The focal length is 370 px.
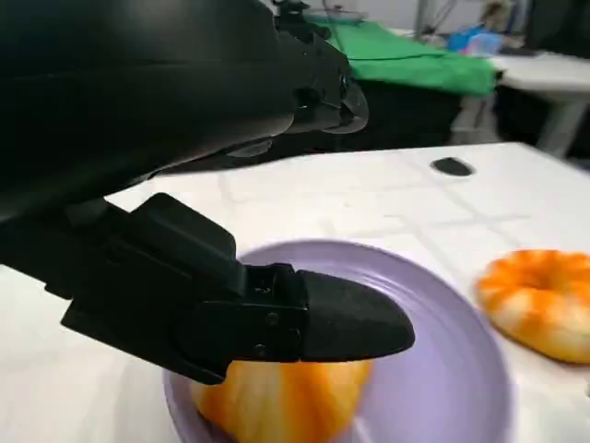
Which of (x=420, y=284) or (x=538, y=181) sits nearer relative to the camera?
(x=420, y=284)

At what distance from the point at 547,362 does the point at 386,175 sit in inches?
12.21

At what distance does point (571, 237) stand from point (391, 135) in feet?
1.508

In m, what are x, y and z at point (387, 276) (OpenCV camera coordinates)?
(0.071, 0.043, 0.295)

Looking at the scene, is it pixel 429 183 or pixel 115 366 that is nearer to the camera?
pixel 115 366

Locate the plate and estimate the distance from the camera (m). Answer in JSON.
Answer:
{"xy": [442, 369], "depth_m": 0.240}

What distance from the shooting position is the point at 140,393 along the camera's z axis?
20.9cm

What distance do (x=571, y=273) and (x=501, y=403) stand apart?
143 mm

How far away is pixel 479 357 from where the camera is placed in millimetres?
235

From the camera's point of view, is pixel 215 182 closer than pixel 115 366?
No

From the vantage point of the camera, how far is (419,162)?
22.35 inches

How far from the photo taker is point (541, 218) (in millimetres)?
449

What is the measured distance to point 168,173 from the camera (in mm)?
447

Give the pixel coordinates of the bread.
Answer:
(285, 397)

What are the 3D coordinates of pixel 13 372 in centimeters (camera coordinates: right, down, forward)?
(-16.9, 8.9, 21.2)

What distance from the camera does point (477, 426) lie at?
0.199 m

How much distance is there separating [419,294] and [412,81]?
0.614m

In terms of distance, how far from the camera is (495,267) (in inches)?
12.31

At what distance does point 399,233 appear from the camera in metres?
0.385
